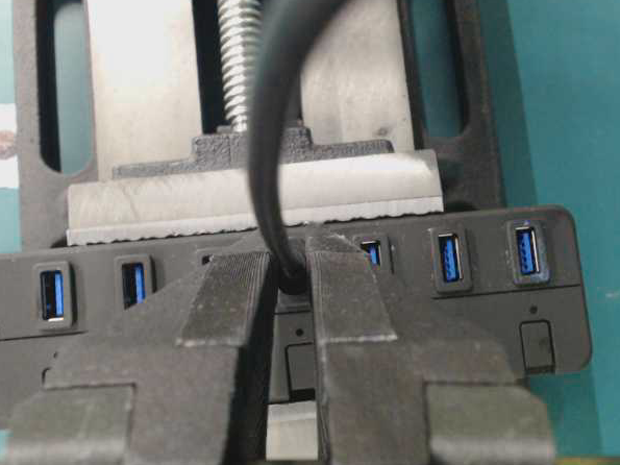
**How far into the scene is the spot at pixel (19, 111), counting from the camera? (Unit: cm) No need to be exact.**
approximately 23 cm

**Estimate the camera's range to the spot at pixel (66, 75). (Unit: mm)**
approximately 242 mm

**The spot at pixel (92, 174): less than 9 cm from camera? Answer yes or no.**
no

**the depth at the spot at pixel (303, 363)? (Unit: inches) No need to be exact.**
approximately 7 in

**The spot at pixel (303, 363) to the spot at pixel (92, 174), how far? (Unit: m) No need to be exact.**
approximately 0.10 m

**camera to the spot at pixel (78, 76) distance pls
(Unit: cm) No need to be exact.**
approximately 24 cm

